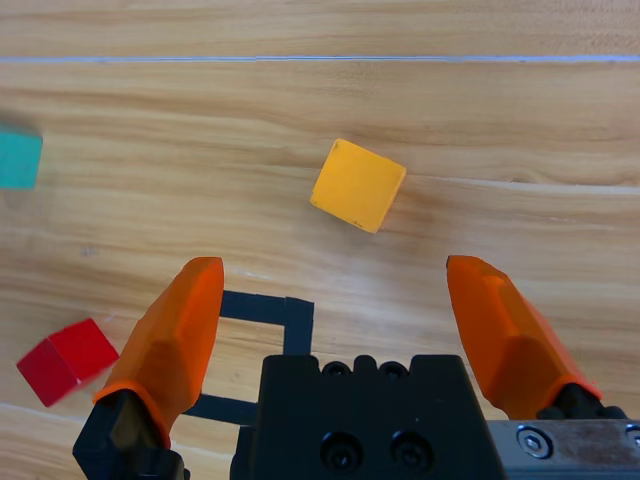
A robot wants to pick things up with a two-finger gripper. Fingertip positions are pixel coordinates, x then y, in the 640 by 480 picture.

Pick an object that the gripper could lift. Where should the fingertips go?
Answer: [[315, 164], [411, 209]]

